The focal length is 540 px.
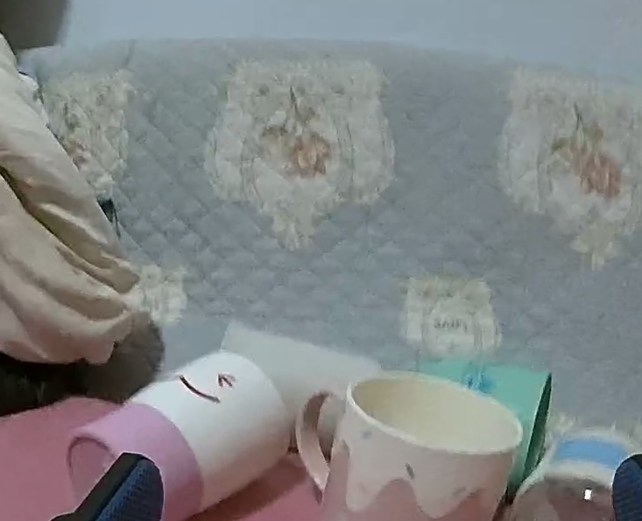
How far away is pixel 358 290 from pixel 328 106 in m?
0.190

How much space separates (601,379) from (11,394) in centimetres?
48.4

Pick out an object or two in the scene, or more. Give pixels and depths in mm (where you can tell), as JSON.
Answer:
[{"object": "blue floral quilt", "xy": [476, 199], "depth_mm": 492}, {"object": "green cup", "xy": [508, 394]}, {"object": "pink drip-pattern cup", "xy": [417, 488], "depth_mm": 196}, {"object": "blue-banded cup", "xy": [574, 516], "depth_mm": 237}]

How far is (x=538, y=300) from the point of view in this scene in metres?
0.461

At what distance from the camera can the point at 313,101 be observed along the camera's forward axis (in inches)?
21.06

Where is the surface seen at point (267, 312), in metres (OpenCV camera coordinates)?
(-0.050, 0.047, 0.499)

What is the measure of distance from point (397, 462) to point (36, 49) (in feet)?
2.357

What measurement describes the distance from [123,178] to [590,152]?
488mm

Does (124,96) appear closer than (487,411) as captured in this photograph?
No

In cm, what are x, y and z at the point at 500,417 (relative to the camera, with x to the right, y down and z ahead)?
(8.5, 7.5, 24.0)

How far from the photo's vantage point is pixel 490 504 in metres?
0.207

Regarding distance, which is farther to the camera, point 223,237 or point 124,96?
point 124,96

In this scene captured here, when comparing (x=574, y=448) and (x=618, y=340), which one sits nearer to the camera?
(x=574, y=448)

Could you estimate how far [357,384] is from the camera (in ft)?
0.806

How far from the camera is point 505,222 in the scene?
483 mm

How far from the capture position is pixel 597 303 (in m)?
0.452

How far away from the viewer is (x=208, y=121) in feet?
1.808

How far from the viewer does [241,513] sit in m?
0.268
